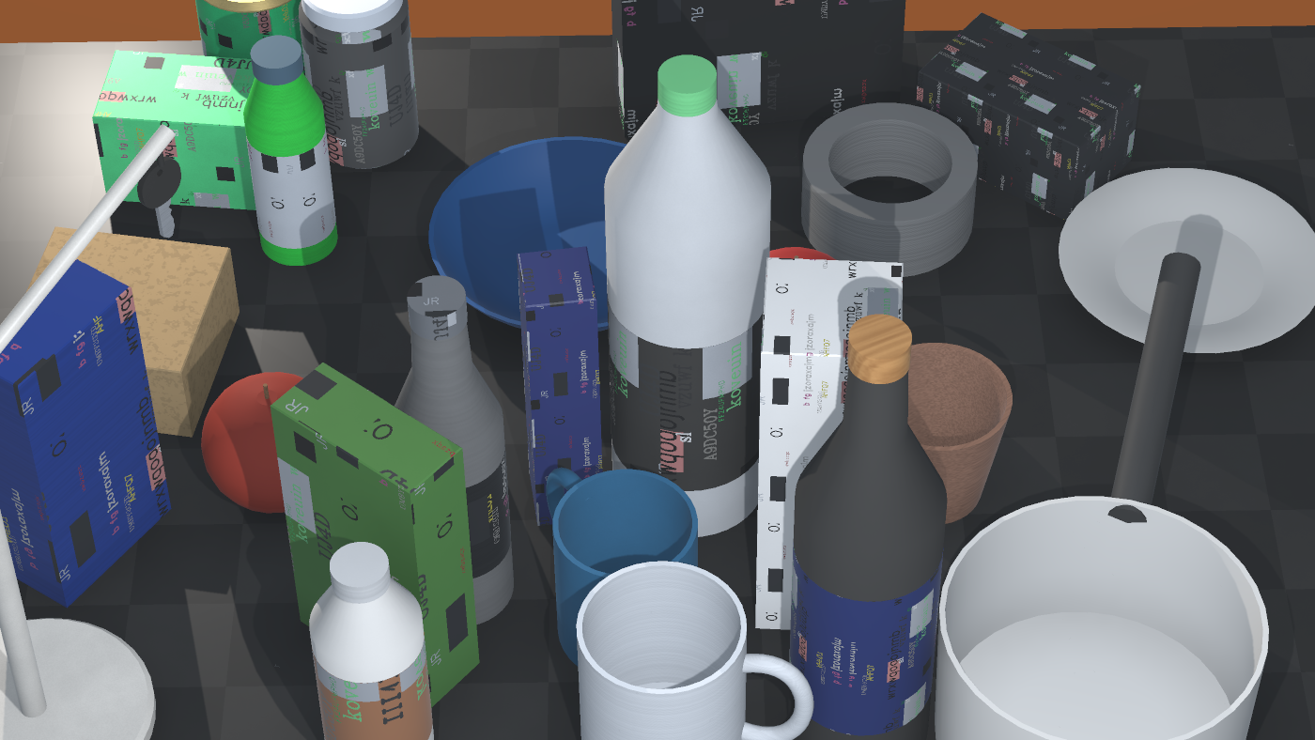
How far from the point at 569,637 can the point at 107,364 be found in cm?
29.0

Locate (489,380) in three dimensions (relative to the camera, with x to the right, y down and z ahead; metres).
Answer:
(-0.100, 0.006, 1.928)

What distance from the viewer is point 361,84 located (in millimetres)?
1997

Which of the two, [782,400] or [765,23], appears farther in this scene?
[765,23]

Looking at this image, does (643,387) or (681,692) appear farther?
(643,387)

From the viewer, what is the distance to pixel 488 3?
2.417 m

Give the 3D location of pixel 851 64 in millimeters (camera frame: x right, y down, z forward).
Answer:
(123, -194, 2056)

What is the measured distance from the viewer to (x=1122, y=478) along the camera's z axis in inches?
68.58

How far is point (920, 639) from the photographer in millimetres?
1654

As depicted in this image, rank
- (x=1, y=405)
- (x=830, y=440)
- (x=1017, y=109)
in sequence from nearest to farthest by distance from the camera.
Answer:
(x=830, y=440) < (x=1, y=405) < (x=1017, y=109)

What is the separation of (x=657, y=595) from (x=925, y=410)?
0.238 meters

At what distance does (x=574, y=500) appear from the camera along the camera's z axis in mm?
1754

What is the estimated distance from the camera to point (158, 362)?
186.3cm

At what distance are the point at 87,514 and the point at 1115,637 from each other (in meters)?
0.571

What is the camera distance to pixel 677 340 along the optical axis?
67.92 inches

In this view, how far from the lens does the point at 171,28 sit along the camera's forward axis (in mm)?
2432

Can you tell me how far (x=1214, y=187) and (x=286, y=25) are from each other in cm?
58.8

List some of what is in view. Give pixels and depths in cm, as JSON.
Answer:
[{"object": "pot", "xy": [1105, 597], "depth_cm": 178.5}]
